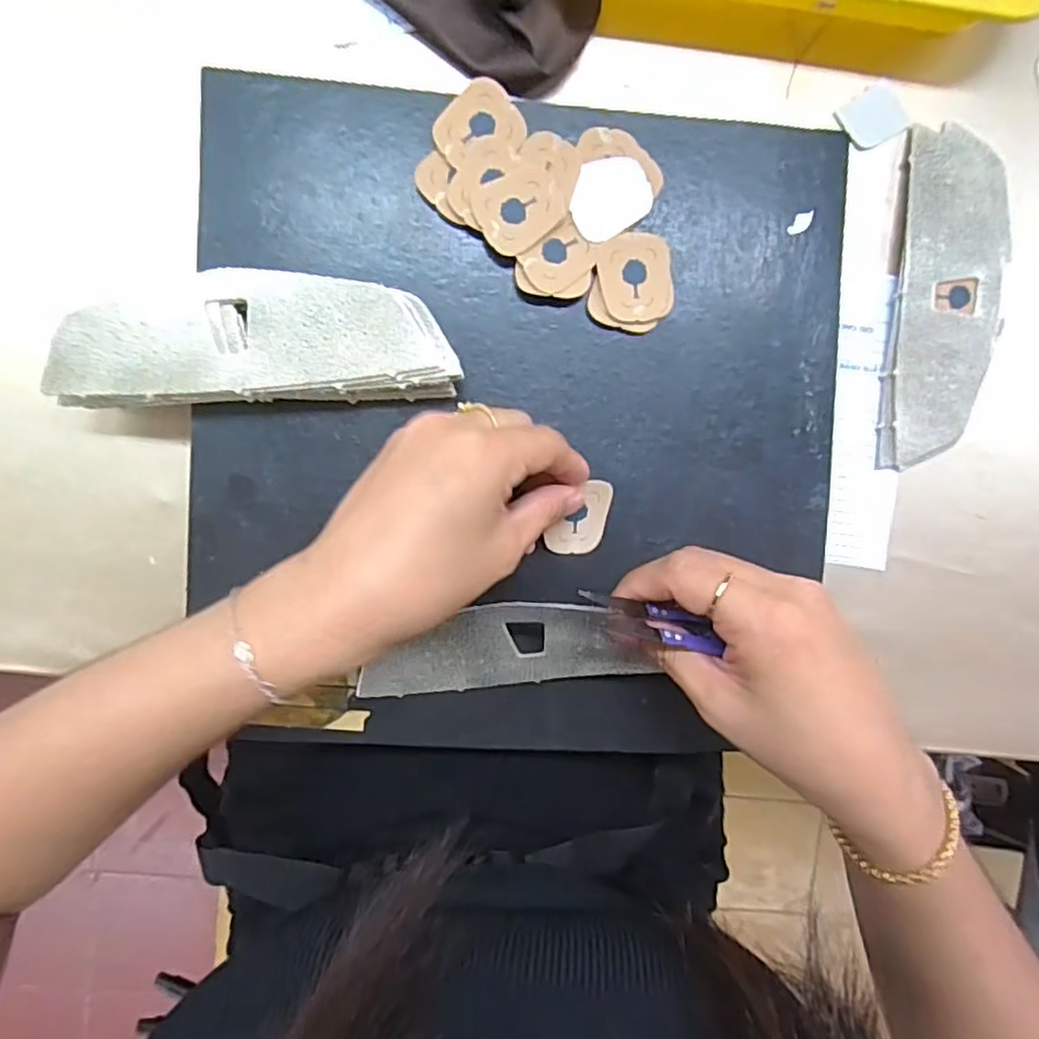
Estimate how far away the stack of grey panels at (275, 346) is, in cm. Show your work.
Edge pixels: (47, 357), (453, 349)
True size ≈ 18.0 cm
Size in pixels = √((453 − 47)² + (357 − 349)²) = 406 px
Focal length ≈ 660 px
Distance from the camera = focal length × true size / size in pixels = 660 × 18.0 / 406 = 29.3 cm
